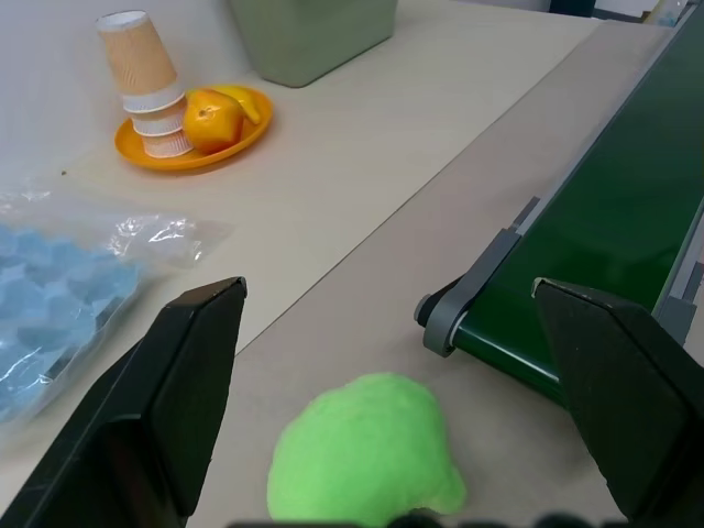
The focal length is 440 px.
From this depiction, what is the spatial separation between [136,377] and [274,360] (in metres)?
0.243

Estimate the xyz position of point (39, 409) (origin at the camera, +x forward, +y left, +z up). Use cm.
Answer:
(28.6, 20.7, -9.6)

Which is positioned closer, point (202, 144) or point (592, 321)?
point (592, 321)

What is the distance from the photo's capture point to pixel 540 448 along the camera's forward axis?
24.0 cm

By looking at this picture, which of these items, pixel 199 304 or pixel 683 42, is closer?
pixel 199 304

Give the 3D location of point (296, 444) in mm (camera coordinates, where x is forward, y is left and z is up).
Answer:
(213, 26, -88)

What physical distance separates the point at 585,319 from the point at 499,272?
16.8cm

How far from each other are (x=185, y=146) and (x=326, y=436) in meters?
0.402

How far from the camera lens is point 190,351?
71 mm

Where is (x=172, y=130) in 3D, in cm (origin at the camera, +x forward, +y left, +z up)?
(48.4, 19.9, 15.3)

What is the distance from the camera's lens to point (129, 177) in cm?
49.1

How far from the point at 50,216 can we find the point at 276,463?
34.9cm

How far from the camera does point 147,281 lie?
36.6 cm

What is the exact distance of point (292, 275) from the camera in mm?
357

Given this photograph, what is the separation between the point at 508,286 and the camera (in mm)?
237

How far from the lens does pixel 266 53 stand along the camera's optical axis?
0.593 m

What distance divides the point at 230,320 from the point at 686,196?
11.88 inches

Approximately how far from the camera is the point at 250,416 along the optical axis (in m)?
0.272

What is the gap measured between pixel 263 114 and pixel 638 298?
0.457 metres

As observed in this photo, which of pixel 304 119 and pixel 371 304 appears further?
pixel 304 119

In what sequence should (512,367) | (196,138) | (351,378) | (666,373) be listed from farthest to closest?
1. (196,138)
2. (351,378)
3. (512,367)
4. (666,373)

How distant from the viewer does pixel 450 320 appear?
0.228m

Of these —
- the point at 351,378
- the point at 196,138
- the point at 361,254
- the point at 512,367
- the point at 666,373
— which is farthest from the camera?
the point at 196,138
